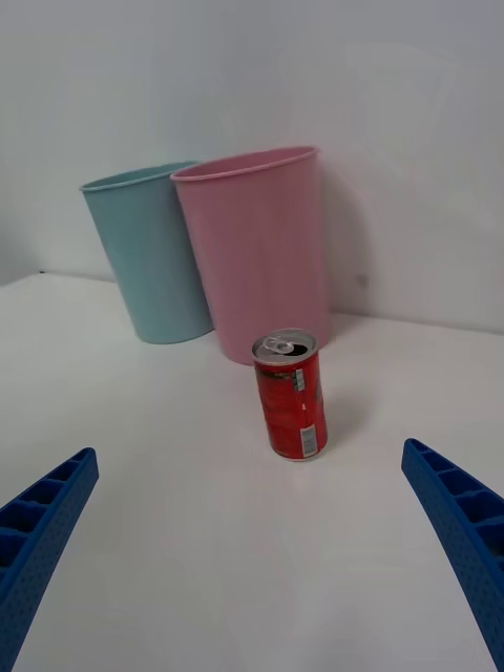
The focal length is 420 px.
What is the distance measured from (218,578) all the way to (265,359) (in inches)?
6.07

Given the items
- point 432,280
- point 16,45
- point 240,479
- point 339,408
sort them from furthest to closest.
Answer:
point 16,45
point 432,280
point 339,408
point 240,479

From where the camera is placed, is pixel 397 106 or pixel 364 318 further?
pixel 364 318

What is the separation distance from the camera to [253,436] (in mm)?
391

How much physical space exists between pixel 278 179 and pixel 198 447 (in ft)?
0.88

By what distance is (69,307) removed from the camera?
0.80 m

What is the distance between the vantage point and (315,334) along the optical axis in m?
0.50

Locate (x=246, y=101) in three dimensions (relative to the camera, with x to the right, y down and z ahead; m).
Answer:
(-0.002, -0.296, 0.510)

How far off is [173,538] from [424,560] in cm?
17.6

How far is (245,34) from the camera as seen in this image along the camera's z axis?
0.47 meters

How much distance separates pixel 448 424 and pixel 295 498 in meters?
0.15

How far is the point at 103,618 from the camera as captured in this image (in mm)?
265

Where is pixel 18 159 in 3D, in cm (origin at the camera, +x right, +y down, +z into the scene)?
(-49.1, -38.6, 87.3)

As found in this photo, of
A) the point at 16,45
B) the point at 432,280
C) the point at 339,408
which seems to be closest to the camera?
the point at 339,408

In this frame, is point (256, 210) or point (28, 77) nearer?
point (256, 210)

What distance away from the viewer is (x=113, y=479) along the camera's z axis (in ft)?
1.23

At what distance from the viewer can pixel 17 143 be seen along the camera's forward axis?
0.85 meters

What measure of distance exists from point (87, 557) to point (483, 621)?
11.67 inches

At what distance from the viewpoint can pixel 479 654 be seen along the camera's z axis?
0.705ft

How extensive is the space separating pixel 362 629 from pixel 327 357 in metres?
0.30

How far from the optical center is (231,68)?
0.50m

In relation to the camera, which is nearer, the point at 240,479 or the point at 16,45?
the point at 240,479

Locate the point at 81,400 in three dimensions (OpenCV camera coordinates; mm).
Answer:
(-201, 74, 498)
